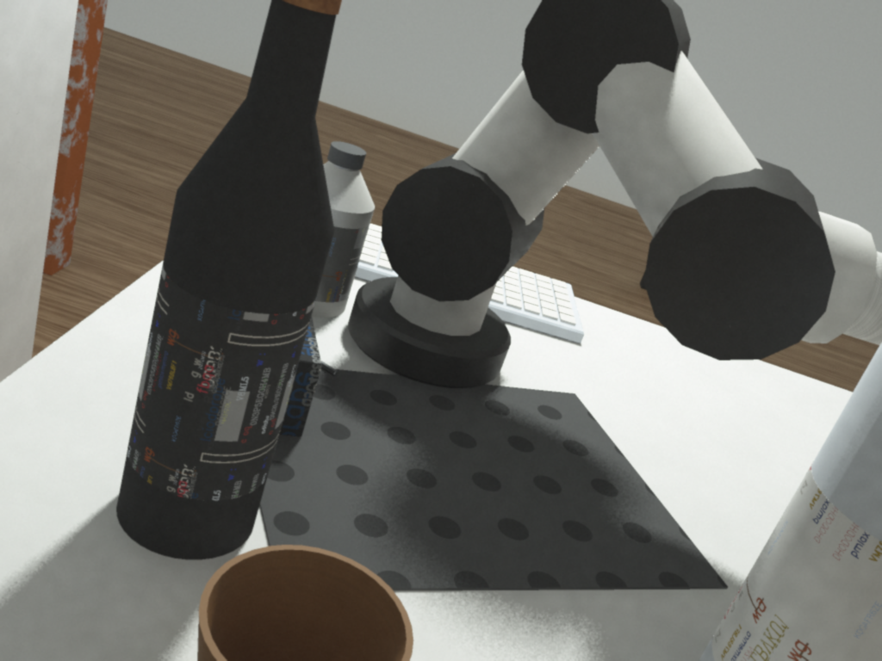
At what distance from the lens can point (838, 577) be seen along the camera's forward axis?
40.9 cm

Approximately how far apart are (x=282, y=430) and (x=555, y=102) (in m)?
0.29

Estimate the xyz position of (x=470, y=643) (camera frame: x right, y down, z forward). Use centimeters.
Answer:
(1.6, 16.8, 48.6)

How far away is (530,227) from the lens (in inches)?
28.63

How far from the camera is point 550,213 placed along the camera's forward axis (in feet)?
14.58

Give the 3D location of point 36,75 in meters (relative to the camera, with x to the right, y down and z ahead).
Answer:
(-0.426, -0.269, 0.951)

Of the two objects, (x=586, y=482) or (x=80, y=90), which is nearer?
(x=586, y=482)

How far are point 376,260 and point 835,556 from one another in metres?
0.57

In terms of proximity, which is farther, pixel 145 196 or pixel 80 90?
pixel 145 196

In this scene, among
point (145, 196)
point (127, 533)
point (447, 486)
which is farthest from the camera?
point (145, 196)

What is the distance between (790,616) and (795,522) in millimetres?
44

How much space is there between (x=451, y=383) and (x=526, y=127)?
209mm

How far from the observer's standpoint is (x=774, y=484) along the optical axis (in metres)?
0.76

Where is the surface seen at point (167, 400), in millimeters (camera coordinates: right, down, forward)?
(-133, 34, 440)

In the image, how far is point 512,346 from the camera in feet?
2.79

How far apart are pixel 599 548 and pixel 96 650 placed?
1.054ft

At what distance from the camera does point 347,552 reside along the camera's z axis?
1.699 ft

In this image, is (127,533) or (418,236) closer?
(127,533)

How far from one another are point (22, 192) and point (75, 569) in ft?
2.24

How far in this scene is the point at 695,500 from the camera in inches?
27.40

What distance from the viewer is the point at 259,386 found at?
440mm

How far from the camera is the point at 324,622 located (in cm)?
40.0

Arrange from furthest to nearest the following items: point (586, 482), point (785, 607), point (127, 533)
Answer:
1. point (586, 482)
2. point (127, 533)
3. point (785, 607)
